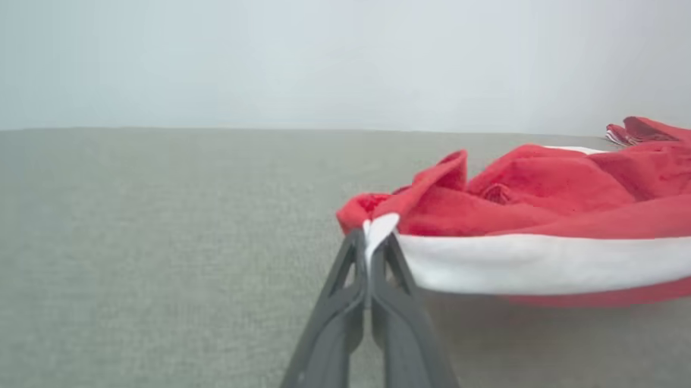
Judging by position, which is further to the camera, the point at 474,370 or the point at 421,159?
the point at 421,159

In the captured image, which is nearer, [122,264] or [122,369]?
[122,369]

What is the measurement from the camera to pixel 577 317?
21.2 cm

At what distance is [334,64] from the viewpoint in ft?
1.905

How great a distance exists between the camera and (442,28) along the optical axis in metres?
0.583

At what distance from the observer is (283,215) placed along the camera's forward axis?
0.268 metres

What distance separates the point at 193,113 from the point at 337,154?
31.5 cm

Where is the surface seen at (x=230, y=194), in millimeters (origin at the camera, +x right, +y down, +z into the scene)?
(-86, 1, 284)

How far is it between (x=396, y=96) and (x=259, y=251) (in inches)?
18.07

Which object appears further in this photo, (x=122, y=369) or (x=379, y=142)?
(x=379, y=142)

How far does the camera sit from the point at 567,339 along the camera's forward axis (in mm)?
199

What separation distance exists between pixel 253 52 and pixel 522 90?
18.13 inches

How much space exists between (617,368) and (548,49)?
23.27 inches

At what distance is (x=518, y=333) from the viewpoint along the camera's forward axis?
20.0 cm

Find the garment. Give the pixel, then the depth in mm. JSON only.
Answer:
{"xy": [560, 198], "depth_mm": 252}

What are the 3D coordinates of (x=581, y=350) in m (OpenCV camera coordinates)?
(0.136, 0.090, 0.195)

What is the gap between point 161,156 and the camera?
1.085 ft

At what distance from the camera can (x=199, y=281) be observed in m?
0.210
